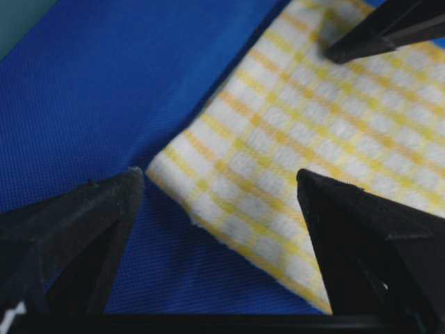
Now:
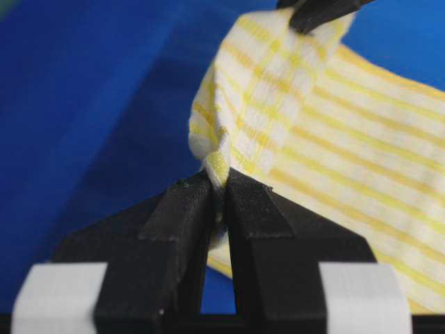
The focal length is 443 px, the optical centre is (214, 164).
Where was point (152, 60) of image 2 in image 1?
[230, 58]
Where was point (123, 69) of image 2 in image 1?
[197, 67]
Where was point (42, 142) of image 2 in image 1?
[102, 148]
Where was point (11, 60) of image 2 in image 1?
[69, 48]
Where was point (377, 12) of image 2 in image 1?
out of view
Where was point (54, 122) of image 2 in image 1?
[117, 124]
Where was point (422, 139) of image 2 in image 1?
out of view
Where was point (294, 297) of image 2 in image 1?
on the gripper
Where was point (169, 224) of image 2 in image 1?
on the gripper
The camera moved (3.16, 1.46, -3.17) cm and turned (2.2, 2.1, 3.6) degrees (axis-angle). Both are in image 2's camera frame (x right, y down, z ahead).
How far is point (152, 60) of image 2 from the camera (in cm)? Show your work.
In image 1: (230, 58)
Lens distortion: small
Without the rotation = (230, 58) rotated by (-2.2, -2.1, -3.6) degrees = (208, 76)
Parallax in x = 208 − 152 = 56 px
Pixels from centre = 208 − 214 = -6 px
Depth = (focal length × move right − pixels from centre × move ahead) / parallax = (443 × 3.16 − (-6) × (-3.17)) / 56 = (1399.88 − 19.02) / 56 = 1380.86 / 56 = 24.7 cm
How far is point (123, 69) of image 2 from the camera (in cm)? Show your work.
In image 1: (197, 67)
Lens distortion: small
Without the rotation = (197, 67) rotated by (-2.2, -2.1, -3.6) degrees = (175, 86)
Parallax in x = 175 − 123 = 52 px
Pixels from centre = 175 − 214 = -39 px
Depth = (focal length × move right − pixels from centre × move ahead) / parallax = (443 × 3.16 − (-39) × (-3.17)) / 52 = (1399.88 − 123.63) / 52 = 1276.25 / 52 = 24.5 cm
